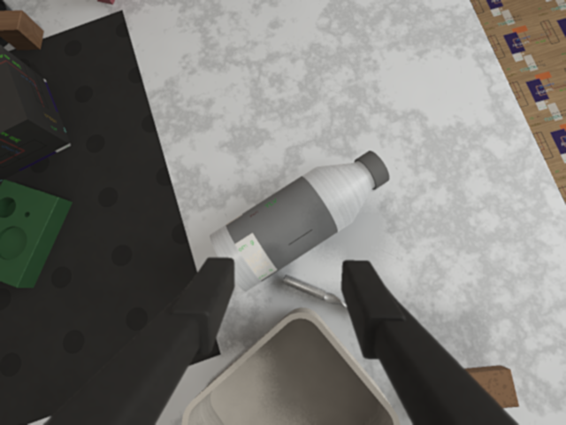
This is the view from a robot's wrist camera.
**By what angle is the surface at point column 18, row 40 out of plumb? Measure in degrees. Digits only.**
0

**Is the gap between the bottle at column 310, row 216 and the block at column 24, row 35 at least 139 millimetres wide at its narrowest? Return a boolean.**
True

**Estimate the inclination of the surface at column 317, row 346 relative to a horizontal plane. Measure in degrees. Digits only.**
0

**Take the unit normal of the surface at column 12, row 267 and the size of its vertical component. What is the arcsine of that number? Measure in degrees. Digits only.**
90

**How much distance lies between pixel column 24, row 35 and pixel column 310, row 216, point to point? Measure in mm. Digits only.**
352

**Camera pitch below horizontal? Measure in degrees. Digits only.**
77

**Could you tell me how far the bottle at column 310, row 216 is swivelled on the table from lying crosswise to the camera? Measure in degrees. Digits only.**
33

